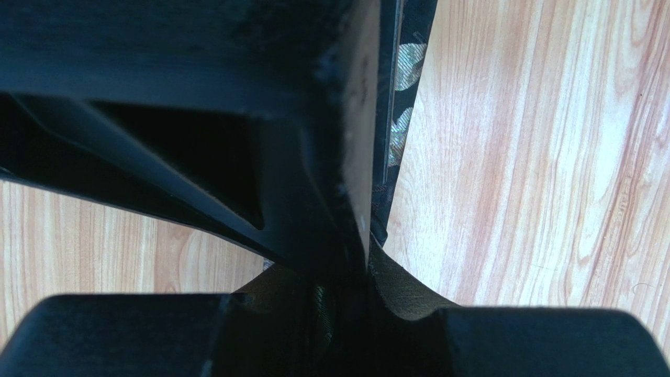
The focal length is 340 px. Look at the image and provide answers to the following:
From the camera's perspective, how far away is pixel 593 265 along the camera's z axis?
15.7cm

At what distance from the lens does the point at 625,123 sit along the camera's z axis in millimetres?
147

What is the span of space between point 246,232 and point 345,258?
0.074 ft

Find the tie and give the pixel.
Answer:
[400,118]

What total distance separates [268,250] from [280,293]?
0.010m

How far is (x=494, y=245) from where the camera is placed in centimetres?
15.6

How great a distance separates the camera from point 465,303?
161mm

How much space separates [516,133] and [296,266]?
0.388 feet

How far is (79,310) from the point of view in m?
0.033

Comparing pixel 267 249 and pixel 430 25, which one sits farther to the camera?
pixel 430 25

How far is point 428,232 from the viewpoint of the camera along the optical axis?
0.156 metres

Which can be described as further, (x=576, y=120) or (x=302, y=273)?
(x=576, y=120)

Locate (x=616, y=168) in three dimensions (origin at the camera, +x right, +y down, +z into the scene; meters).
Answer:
(0.124, -0.011, 0.150)

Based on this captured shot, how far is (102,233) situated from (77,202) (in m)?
0.018

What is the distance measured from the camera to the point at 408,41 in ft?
0.453

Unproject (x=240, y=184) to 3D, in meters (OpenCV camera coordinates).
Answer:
(-0.018, -0.001, 0.062)

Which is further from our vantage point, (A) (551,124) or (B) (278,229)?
(A) (551,124)

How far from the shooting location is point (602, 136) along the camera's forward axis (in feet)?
0.486
